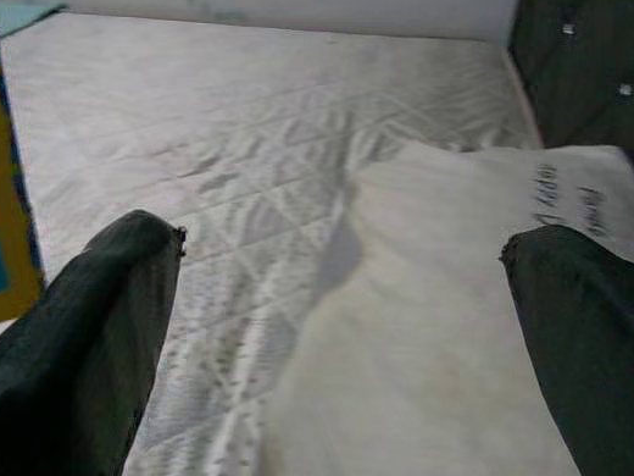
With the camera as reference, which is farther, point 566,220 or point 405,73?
point 405,73

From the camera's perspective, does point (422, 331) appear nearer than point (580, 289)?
No

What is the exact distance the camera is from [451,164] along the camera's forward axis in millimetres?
521

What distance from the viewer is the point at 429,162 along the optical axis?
536 mm

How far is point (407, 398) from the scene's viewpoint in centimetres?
30.7

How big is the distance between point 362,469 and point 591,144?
54.1cm

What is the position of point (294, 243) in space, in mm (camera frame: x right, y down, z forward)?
(-30, 7, 647)

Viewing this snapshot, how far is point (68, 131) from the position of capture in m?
0.859

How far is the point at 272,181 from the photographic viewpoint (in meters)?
0.752

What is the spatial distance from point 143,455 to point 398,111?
0.714 meters

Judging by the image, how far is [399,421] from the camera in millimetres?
298

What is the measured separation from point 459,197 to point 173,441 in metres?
0.335

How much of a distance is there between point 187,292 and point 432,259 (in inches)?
12.16

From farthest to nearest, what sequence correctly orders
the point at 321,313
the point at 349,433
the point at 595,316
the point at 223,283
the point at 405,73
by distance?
the point at 405,73 → the point at 223,283 → the point at 321,313 → the point at 349,433 → the point at 595,316

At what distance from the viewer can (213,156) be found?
80.3 centimetres

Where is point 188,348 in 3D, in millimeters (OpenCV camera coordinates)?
(-134, 114, 519)

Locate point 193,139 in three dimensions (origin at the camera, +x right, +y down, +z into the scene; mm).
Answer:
(-212, -167, 842)

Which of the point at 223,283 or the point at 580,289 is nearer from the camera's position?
the point at 580,289

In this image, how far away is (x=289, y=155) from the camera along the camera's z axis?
2.657 feet

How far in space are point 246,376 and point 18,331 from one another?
1.494 ft

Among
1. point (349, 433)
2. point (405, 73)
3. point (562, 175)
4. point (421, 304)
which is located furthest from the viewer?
point (405, 73)

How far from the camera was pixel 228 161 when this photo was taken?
791 millimetres

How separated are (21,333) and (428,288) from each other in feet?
1.080
